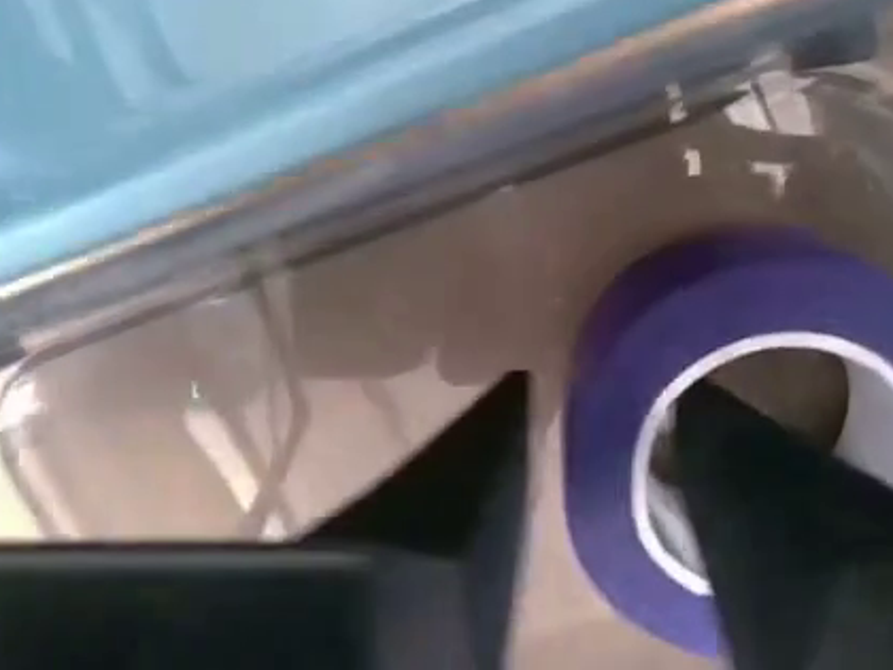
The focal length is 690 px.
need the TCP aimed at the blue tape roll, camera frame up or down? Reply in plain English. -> Up from the camera's view.
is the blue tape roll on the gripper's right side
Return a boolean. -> True
